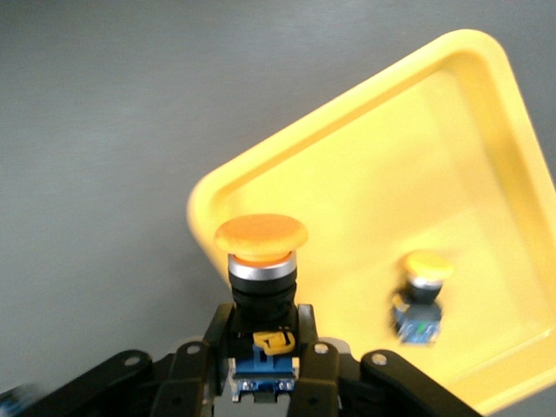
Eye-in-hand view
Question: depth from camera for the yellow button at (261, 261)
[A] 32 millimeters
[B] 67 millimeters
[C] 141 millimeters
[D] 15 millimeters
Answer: C

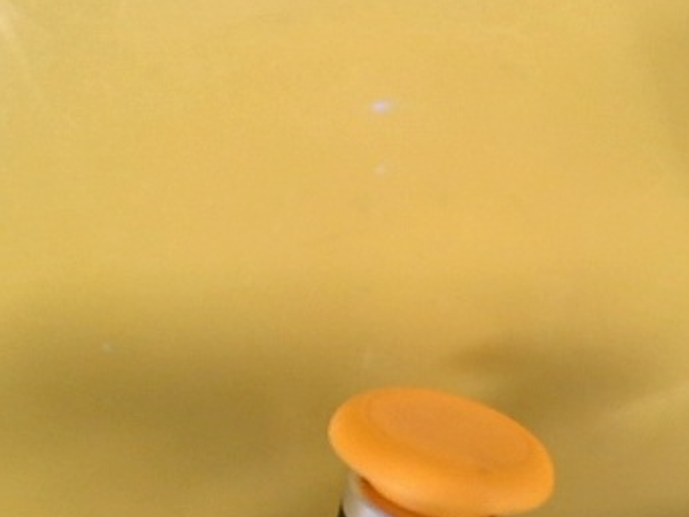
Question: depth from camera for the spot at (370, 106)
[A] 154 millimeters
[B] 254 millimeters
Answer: A

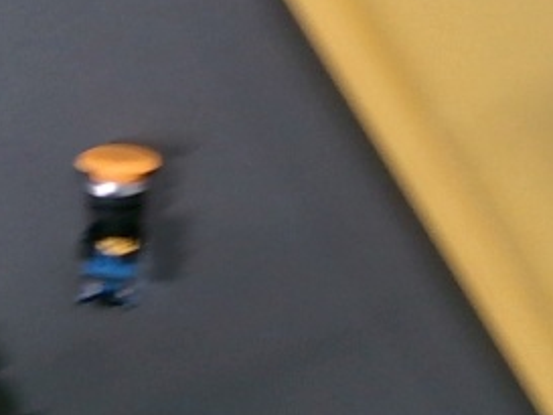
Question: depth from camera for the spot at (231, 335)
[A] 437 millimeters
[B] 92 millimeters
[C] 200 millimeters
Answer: A

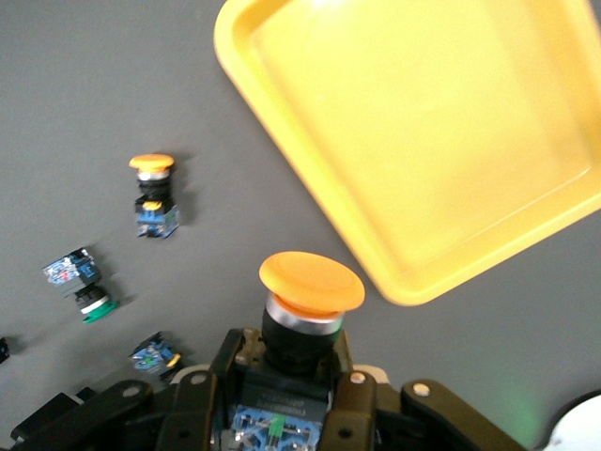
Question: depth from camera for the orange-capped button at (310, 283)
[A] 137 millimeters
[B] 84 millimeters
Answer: A

